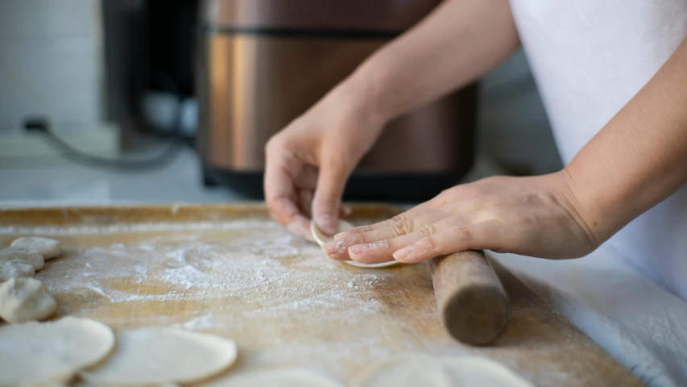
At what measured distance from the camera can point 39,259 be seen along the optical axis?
703 mm

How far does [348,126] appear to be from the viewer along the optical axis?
887 millimetres

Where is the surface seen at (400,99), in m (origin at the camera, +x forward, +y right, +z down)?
(0.94, 0.09, -0.15)

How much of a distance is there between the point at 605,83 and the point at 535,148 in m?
0.83

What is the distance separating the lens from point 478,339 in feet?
1.76

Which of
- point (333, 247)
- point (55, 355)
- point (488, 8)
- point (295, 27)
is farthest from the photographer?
point (295, 27)

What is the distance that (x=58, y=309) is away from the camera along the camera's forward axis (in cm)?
60

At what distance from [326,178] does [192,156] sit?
4.23 feet

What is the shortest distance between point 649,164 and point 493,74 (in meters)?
1.24

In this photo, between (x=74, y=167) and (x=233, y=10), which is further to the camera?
(x=74, y=167)

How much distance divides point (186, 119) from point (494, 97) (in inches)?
40.1

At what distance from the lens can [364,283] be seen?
69cm

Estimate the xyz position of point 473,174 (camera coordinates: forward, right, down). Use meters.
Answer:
(1.80, 0.40, -0.06)

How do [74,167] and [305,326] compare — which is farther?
[74,167]

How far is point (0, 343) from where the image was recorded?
518 mm

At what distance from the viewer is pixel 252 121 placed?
51.1 inches

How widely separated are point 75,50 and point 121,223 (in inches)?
48.0

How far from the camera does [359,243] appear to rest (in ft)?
2.15

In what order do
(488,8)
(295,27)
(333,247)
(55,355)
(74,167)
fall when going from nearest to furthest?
(55,355) < (333,247) < (488,8) < (295,27) < (74,167)

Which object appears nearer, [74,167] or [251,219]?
[251,219]

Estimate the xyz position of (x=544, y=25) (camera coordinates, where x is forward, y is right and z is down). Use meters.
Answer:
(0.84, 0.29, -0.24)

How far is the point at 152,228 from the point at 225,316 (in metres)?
0.34

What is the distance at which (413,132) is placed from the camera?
1.36 meters
